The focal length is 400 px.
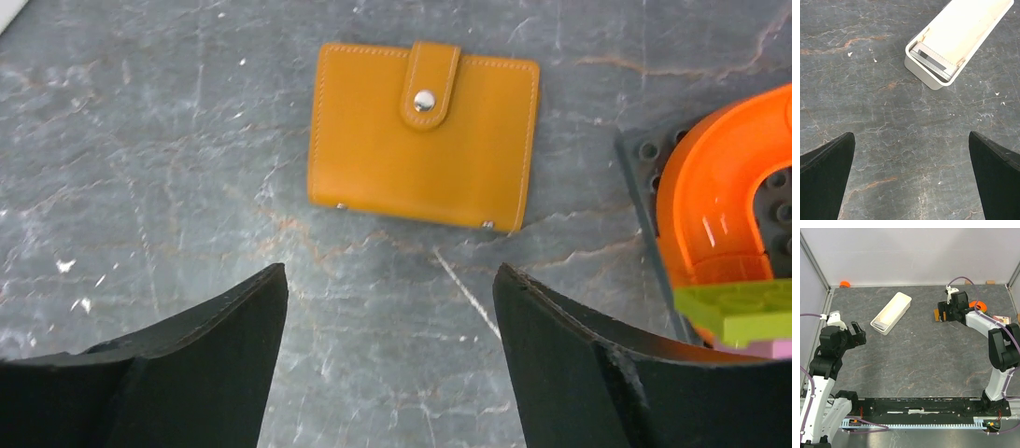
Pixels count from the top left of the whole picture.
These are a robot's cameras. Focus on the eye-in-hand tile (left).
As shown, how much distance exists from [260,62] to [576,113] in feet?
0.532

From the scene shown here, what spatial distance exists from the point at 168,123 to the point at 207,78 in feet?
0.107

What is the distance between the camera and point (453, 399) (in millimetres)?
217

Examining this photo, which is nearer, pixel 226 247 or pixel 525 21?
pixel 525 21

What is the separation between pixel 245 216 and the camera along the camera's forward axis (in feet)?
0.712

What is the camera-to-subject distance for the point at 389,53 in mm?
187

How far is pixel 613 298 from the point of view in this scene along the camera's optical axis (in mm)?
205

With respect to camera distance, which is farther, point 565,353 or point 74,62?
point 74,62

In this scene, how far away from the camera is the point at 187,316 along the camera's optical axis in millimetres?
94

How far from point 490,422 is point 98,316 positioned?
0.230m

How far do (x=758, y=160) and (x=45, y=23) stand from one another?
35.2 cm

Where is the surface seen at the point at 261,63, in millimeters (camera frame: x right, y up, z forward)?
(-69, 84, 208)

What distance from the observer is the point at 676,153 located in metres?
0.177

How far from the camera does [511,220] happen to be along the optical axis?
0.628 feet

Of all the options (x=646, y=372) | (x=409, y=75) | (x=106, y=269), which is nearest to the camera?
(x=646, y=372)

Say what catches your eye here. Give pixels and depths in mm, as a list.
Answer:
- card holder (424, 133): 189 mm
- lime brick (737, 302): 150 mm

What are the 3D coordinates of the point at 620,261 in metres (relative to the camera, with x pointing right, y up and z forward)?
(0.114, -0.018, 0.203)

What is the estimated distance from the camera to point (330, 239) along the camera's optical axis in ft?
0.703
